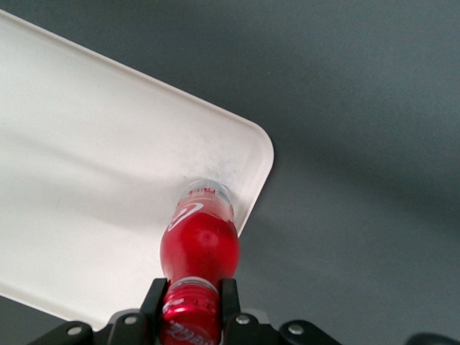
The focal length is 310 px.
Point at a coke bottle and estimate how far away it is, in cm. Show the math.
Position in the image: (197, 239)
Opposite edges: (163, 272), (234, 272)
Size in the image = 234 − 163 = 71 px
True size ≈ 3.7 cm
Distance = focal length × true size / size in the image = 310 × 3.7 / 71 = 16.2 cm
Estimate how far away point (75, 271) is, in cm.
32.5
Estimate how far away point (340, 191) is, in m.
0.32
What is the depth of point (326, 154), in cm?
31.1
